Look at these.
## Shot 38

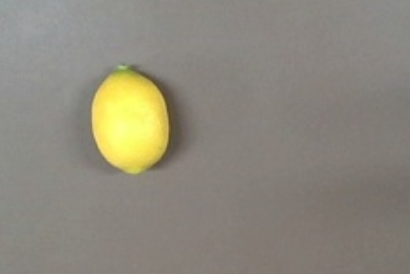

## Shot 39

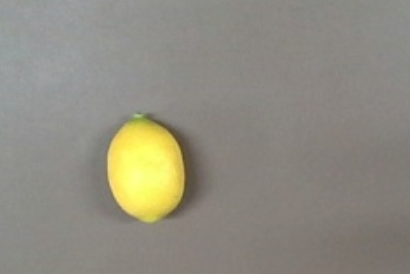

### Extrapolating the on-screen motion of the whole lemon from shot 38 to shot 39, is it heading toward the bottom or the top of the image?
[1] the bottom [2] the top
[1] the bottom

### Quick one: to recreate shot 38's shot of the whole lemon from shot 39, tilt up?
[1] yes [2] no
[2] no

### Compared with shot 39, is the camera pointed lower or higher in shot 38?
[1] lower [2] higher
[1] lower

